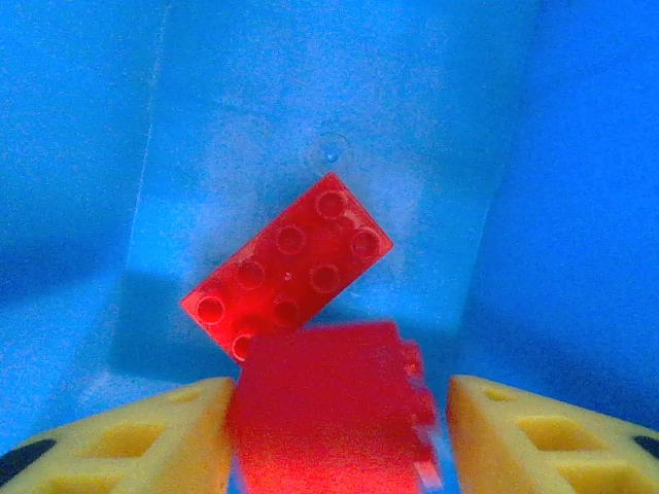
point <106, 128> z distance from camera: 112 millimeters
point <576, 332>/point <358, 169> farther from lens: point <358, 169>
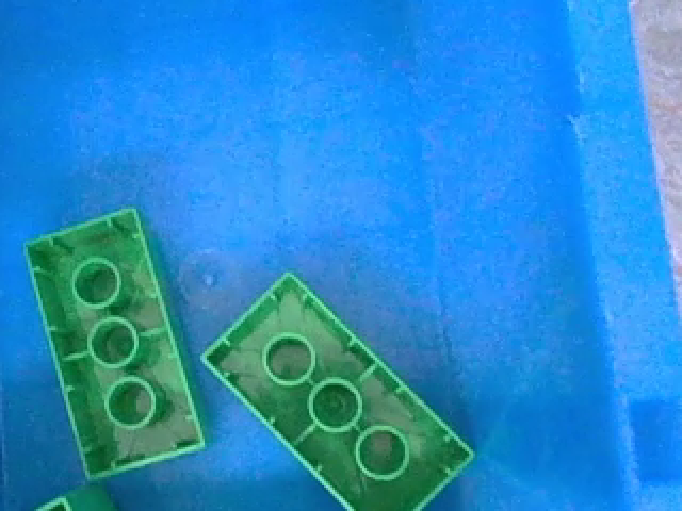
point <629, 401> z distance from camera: 122 millimeters
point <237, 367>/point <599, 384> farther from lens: point <237, 367>
